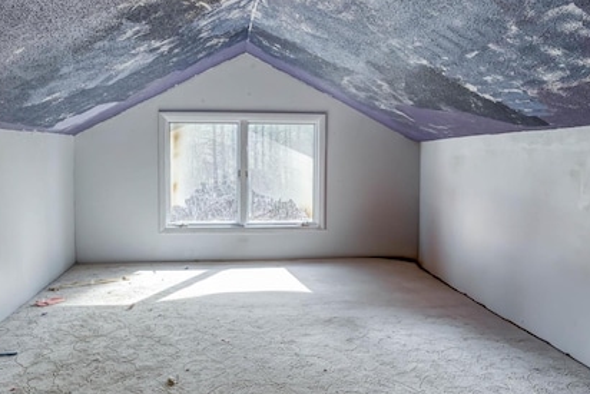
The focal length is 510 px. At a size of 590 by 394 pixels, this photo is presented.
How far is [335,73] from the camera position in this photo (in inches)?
169

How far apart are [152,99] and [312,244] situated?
228 centimetres

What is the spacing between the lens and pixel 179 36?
342cm

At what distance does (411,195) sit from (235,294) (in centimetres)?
245

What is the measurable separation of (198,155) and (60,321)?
245cm

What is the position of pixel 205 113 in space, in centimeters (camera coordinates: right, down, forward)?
(-94, -87, 533)

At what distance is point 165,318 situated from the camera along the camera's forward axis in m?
3.55

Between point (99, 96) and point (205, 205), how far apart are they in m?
1.84

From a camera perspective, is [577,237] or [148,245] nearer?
[577,237]

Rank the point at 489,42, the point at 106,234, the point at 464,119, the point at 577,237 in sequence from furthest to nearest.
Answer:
the point at 106,234 > the point at 464,119 > the point at 577,237 > the point at 489,42

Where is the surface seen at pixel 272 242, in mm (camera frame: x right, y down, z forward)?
(-244, 495, 5530)

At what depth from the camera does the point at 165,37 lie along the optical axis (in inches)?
129

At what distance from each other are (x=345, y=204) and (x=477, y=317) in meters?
2.18

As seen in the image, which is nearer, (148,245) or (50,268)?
(50,268)

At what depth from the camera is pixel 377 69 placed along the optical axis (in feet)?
11.7

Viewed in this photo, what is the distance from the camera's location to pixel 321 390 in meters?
2.52

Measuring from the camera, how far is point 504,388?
8.44 feet

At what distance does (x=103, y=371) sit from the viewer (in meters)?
2.69

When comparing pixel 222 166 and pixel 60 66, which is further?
pixel 222 166

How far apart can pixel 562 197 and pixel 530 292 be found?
696 millimetres

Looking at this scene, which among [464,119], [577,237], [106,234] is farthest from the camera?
[106,234]

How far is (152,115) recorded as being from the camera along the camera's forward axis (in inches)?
207

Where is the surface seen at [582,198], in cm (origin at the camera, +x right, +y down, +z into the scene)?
(163, 1, 298)
